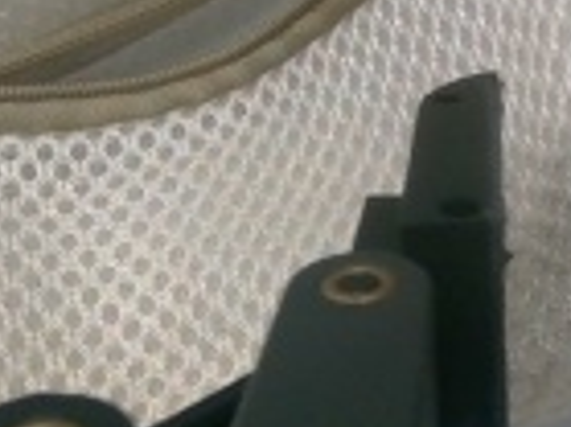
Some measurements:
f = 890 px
Q: In this image, is point (384,412) over 4 inches away from the camera? (yes/no)
A: no
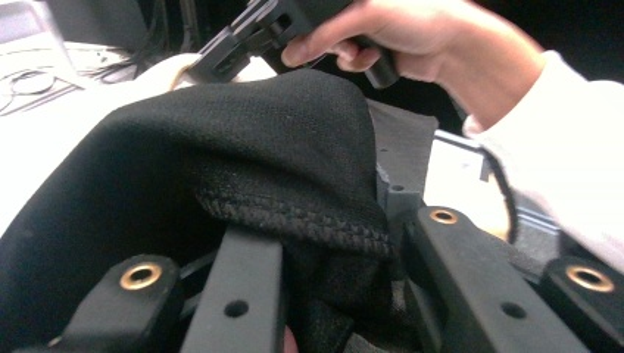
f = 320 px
Q: In this image, is point (13,190) over 30 inches away from the camera? (yes/no)
A: no
